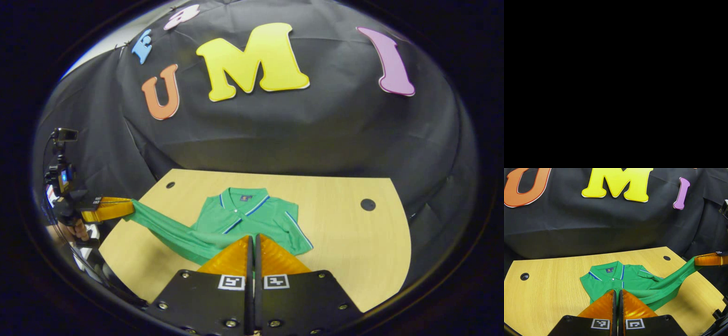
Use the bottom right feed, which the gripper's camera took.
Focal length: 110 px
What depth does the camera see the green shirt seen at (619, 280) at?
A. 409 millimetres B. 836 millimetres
A. 409 millimetres
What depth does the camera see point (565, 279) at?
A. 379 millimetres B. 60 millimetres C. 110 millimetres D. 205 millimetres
A. 379 millimetres
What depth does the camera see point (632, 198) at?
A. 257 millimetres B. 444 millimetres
B. 444 millimetres
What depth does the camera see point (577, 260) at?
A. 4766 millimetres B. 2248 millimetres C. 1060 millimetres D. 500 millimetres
D. 500 millimetres
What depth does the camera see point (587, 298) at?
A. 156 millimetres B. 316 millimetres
B. 316 millimetres
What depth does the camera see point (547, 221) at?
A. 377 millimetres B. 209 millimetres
A. 377 millimetres
